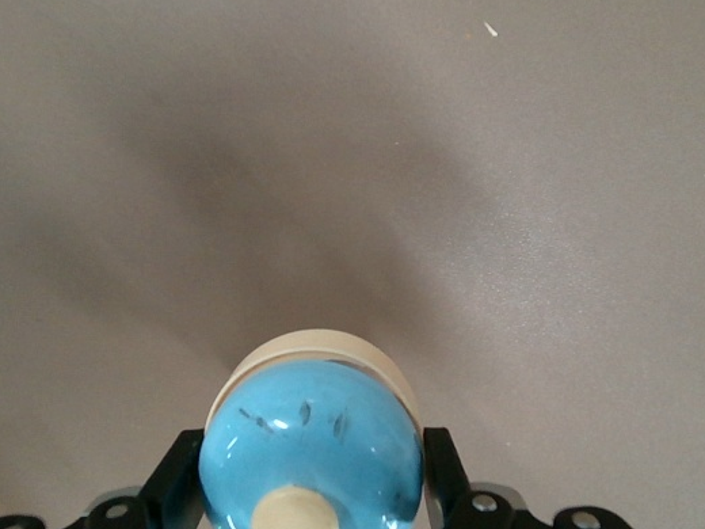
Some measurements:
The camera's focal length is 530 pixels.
Please estimate how far the point at 45,124 lies from the blue bell seen at 315,479.
Straight-line distance, the point at 45,124 to the blue bell seen at 315,479: 182 mm.
Which is closest to the camera between the point at 45,124 and the blue bell seen at 315,479?
Depth-wise, of the point at 45,124 and the blue bell seen at 315,479, the nearer is the blue bell seen at 315,479.
Tell me how far it is between the point at 507,452 and the point at 460,408.
The Euclidean distance from the point at 507,452 to the point at 460,408 measures 28 mm.
What's the distance from my viewpoint to the point at 511,285?
Along the camera's viewing axis, the point at 511,285 is 208 mm out.
Give an estimate of the distance between the point at 587,314 and the point at 511,285.
Taking depth into account, the point at 587,314 and the point at 511,285 are 32 mm apart.
Let me know the depth of the point at 587,314.
Measured from the camera, the point at 587,314 is 208 mm away.
